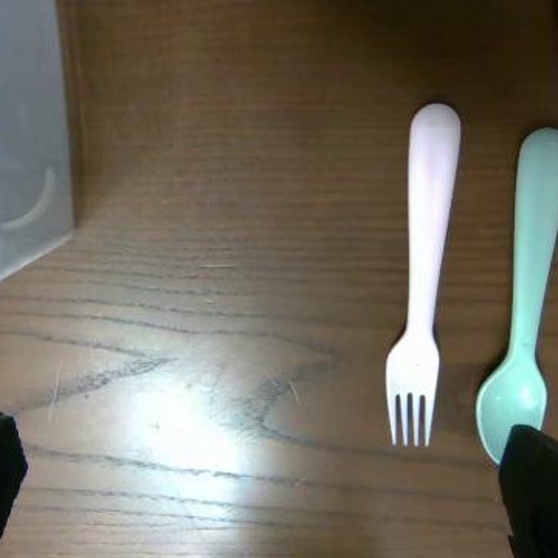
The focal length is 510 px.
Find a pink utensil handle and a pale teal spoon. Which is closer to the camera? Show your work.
Pink utensil handle: at (436, 126), depth ≈ 22.0 cm
Pale teal spoon: at (512, 400), depth ≈ 24.5 cm
Compare the depths: 22.0 < 24.5
Answer: pink utensil handle
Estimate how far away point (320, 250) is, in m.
0.240
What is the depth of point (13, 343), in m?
0.257
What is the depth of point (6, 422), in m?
0.092
